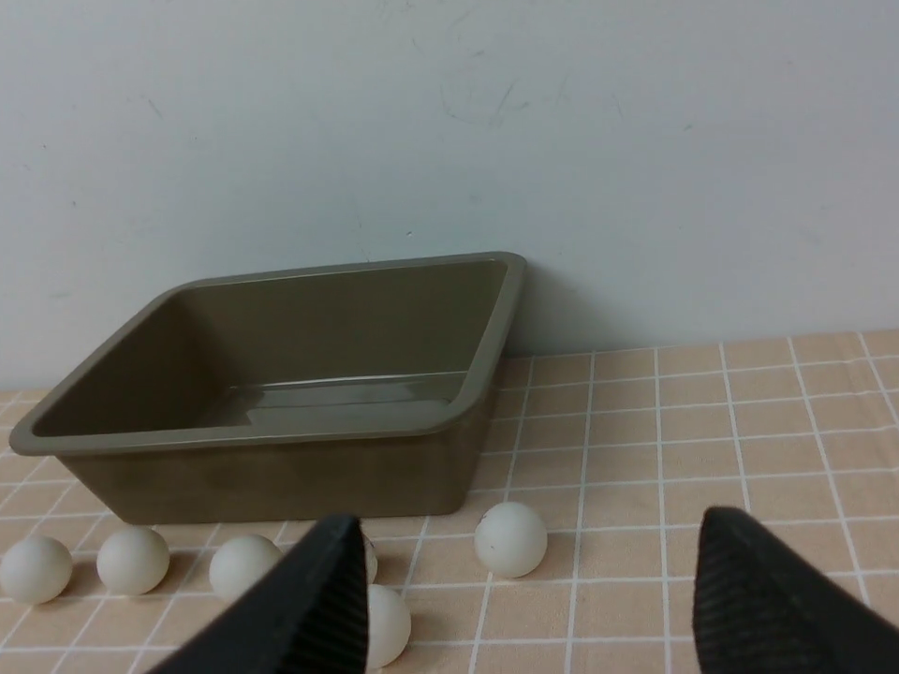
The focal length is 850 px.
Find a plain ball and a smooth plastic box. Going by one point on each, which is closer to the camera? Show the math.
Plain ball: at (38, 564), depth ~ 51.0 cm
Smooth plastic box: at (284, 396), depth ~ 68.8 cm
Comparison: 51.0 < 68.8
Closer: plain ball
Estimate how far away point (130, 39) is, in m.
0.605
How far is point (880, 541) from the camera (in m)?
0.445
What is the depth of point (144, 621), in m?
0.495
